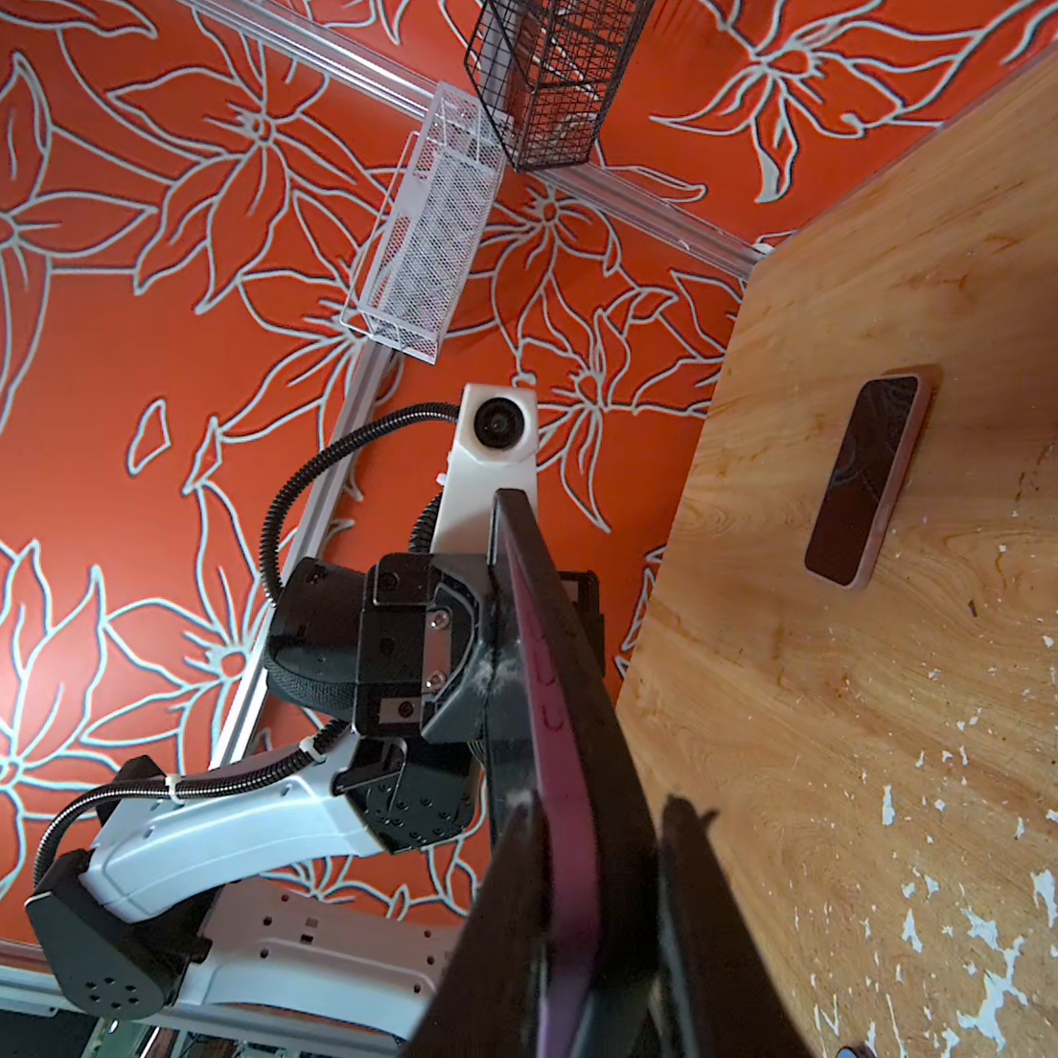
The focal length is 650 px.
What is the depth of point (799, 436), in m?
0.601
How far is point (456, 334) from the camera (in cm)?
83.6
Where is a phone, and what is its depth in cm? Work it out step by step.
Position in the image: (896, 397)
Edge pixels: (830, 580), (904, 370)
Apparent span = √((904 − 830)² + (580 − 370)²) = 223 px
Real span ≈ 15.2 cm
Depth = focal length × real span / apparent span = 650 × 15.2 / 223 = 44.3 cm
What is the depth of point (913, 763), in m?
0.357
